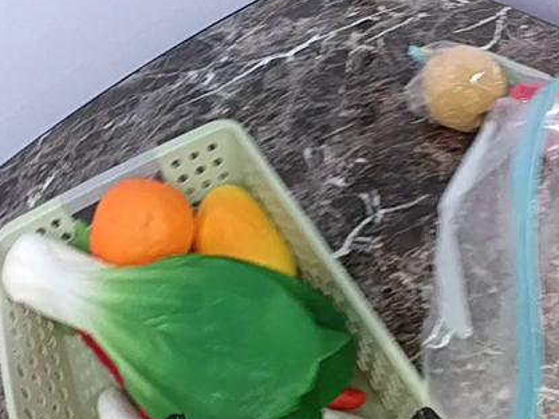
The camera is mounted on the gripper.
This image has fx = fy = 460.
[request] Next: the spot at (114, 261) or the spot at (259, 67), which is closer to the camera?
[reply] The spot at (114, 261)
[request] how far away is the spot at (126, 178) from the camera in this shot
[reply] 32.2 cm
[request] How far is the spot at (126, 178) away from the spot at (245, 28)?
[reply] 34.0 cm
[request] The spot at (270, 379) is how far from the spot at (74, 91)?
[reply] 50.0 cm
